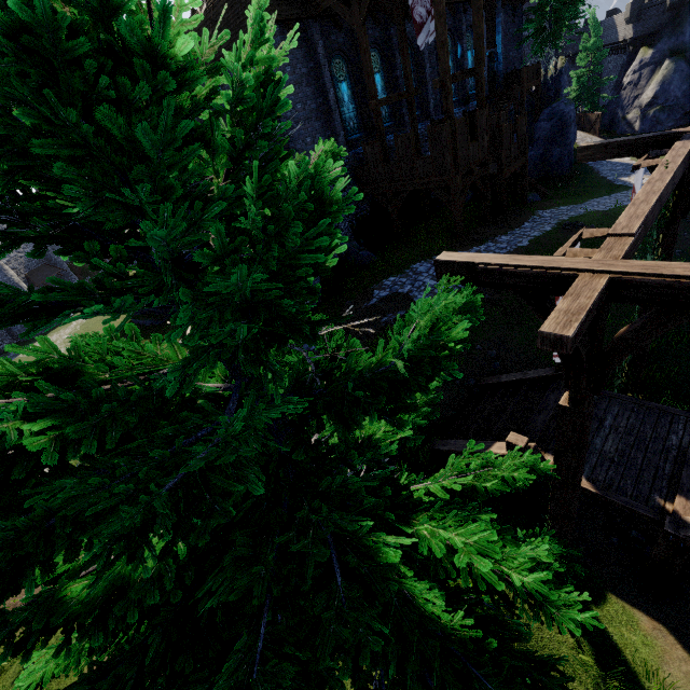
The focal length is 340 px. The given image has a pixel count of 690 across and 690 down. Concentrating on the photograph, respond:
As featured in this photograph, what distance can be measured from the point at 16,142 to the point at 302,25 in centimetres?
2047

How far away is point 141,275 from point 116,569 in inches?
83.0

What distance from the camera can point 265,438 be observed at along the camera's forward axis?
3.37 metres

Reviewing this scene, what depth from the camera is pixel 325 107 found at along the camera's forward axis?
18.3 m

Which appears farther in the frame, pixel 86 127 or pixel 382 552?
pixel 382 552

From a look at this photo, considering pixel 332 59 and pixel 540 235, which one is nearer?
pixel 540 235

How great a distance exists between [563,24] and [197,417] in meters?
39.5

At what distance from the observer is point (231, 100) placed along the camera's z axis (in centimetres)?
181

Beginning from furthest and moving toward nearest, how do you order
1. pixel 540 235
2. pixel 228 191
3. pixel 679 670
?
pixel 540 235
pixel 679 670
pixel 228 191

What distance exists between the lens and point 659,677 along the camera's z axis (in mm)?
5227

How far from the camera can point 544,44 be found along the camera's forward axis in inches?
1099

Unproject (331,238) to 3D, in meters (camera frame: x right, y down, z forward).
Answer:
(-0.08, -0.60, 1.94)

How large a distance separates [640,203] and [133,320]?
112ft

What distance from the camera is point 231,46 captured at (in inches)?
692

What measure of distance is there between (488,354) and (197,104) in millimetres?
11948

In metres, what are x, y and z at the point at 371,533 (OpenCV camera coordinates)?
(0.16, 1.16, 2.13)

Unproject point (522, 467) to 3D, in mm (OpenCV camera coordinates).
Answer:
(2201, 1519, 4281)

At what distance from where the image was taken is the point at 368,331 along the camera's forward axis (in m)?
13.9

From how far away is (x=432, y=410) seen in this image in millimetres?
5492

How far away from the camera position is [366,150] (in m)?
18.2

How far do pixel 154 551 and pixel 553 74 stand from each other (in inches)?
1742

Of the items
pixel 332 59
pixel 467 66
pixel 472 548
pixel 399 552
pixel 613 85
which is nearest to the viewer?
pixel 399 552

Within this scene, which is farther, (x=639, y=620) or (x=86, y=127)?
(x=639, y=620)
